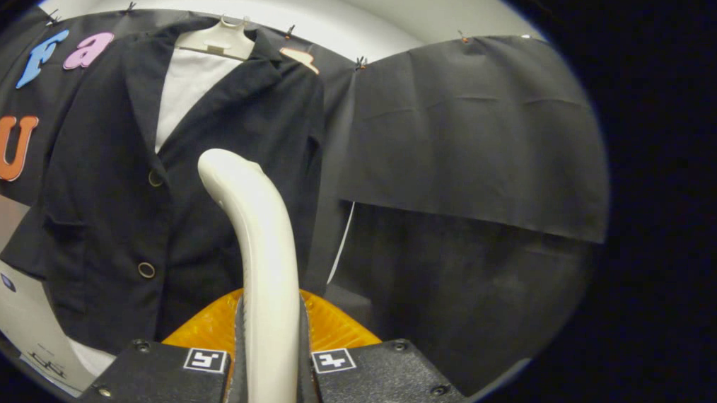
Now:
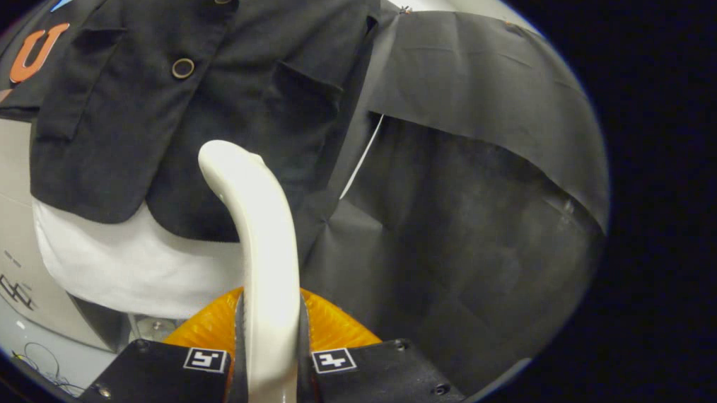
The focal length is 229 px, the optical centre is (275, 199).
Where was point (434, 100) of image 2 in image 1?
[399, 176]
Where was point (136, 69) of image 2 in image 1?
[103, 263]
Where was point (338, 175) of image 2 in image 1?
[319, 264]
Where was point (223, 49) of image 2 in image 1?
[166, 241]
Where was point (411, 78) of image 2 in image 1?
[374, 155]
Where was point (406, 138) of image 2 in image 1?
[379, 219]
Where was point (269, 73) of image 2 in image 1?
[212, 259]
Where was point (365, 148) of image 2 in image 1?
[343, 236]
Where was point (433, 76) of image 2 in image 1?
[395, 147]
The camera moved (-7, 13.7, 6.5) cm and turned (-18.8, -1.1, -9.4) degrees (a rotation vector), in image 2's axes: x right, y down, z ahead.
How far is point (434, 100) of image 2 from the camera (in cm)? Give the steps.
Same point in image 1: (399, 176)
Lens distortion: too large to triangulate
Depth ~ 49.5 cm
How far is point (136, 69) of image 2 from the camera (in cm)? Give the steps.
Same point in image 1: (103, 263)
Lens distortion: too large to triangulate
Depth ~ 16.2 cm
